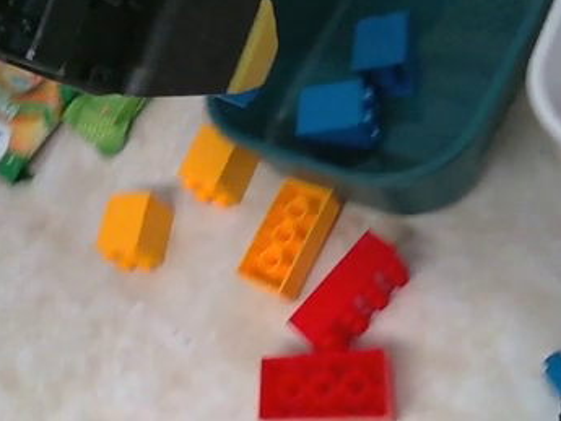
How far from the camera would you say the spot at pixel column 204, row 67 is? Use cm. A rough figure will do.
20 cm.
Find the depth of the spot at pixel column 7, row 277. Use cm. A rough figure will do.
45 cm.
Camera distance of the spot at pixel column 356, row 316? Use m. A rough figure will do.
0.32 m.
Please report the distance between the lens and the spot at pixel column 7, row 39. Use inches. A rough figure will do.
7 in.
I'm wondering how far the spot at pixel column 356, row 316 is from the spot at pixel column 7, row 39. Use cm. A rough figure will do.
21 cm.
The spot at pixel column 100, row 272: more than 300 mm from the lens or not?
Yes.
